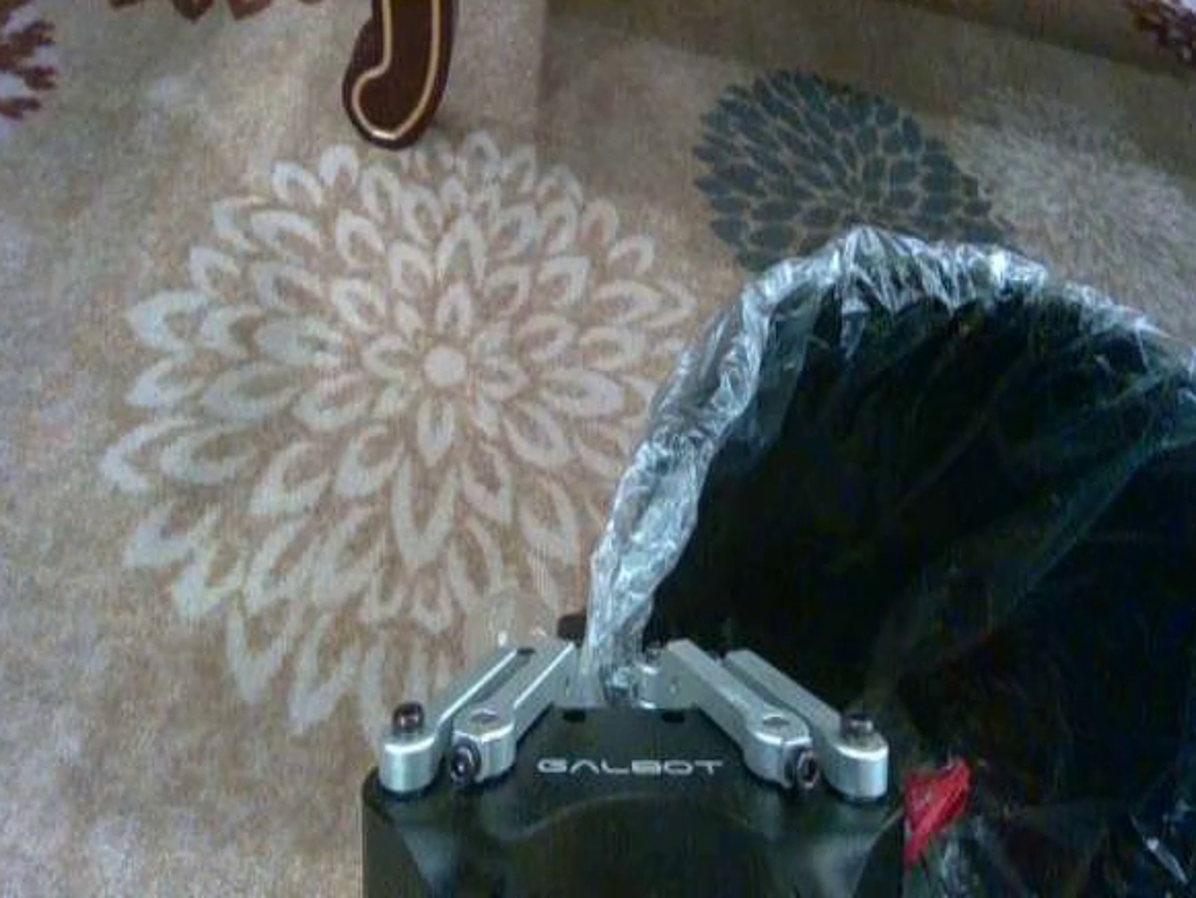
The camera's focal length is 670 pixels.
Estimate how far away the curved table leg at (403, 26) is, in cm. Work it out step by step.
True size ≈ 6.8 cm
Opposite edges: (369, 24), (453, 31)
Apparent size = √((453 - 369)² + (31 - 24)²) = 84 px
Depth = focal length · true size / apparent size = 670 · 6.8 / 84 = 54.2 cm
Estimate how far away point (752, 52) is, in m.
0.804
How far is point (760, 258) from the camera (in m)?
0.633
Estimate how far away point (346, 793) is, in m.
0.363
